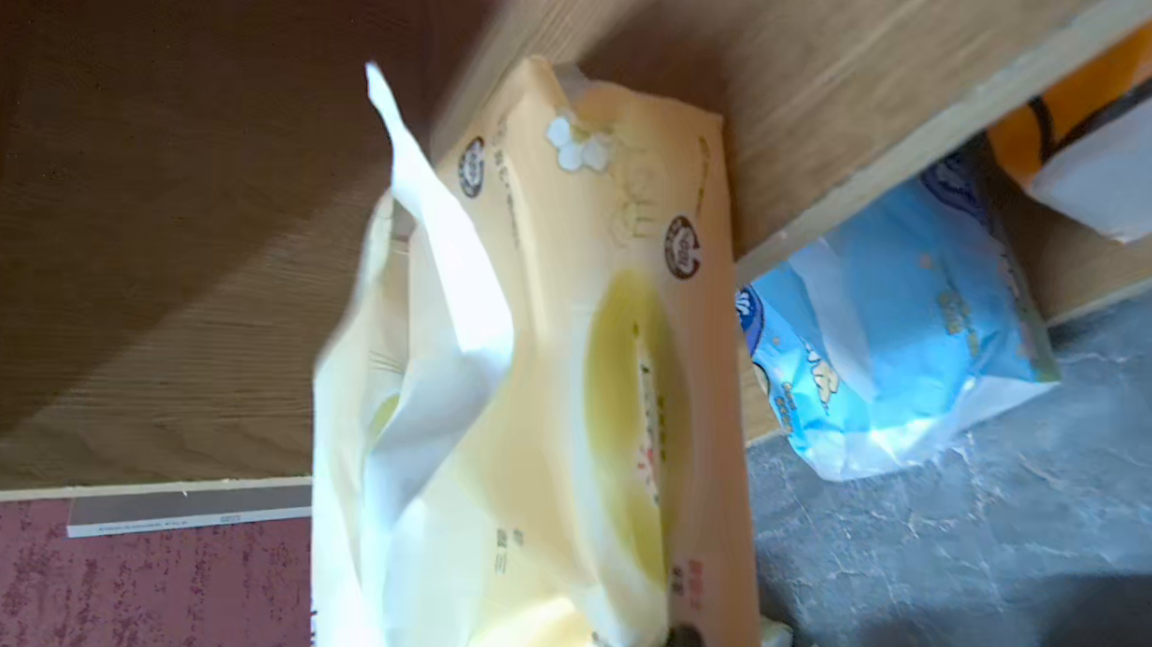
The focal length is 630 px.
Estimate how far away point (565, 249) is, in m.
0.102
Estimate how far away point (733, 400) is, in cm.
11.1
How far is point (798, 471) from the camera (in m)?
0.327
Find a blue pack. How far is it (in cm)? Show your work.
Location: (894, 330)
Opposite edges: (771, 405), (1014, 262)
Size in pixels = √((1014 − 771)² + (405 − 262)²) = 282 px
True size ≈ 10.6 cm
Depth = focal length × true size ÷ size in pixels = 630 × 10.6 ÷ 282 = 23.7 cm
